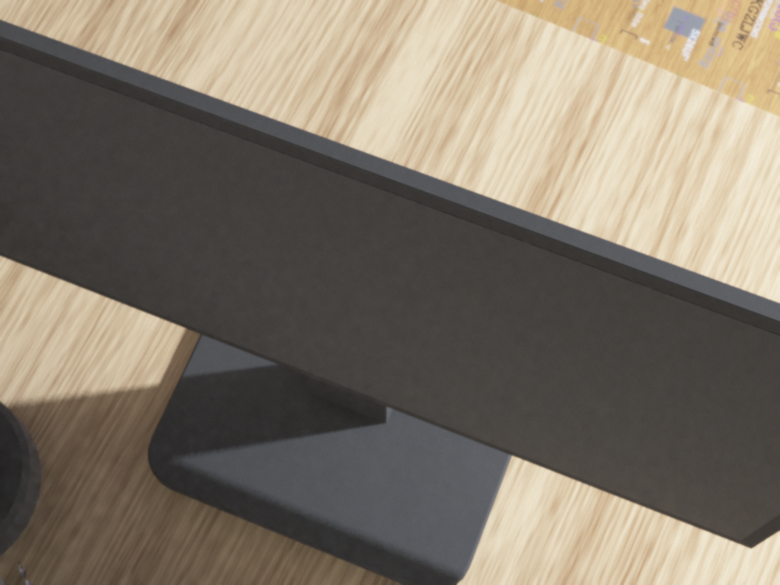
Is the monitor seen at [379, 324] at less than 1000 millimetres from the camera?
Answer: yep
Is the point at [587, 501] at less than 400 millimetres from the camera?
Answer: nope
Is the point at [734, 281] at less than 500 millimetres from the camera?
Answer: nope
